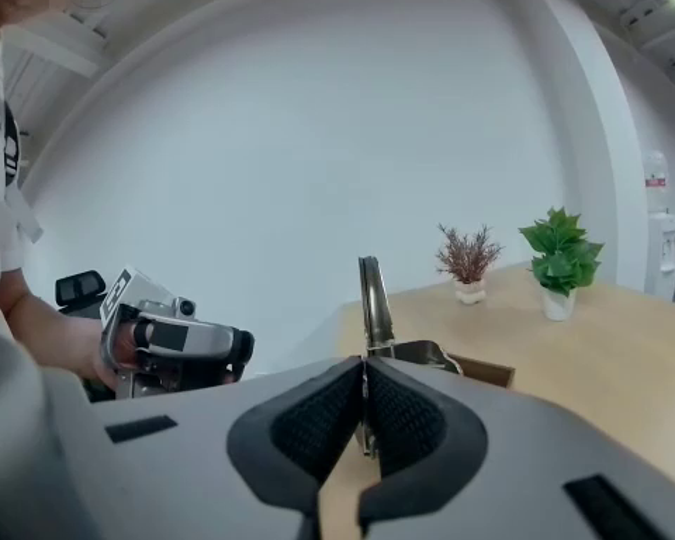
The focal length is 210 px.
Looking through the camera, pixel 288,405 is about seven centimetres away.
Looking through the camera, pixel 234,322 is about one hundred seven centimetres away.
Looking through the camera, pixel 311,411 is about eight centimetres away.
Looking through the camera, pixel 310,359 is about one hundred eight centimetres away.
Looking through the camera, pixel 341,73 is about seventy-seven centimetres away.
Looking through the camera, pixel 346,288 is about ninety-eight centimetres away.
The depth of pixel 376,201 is eighty-nine centimetres.
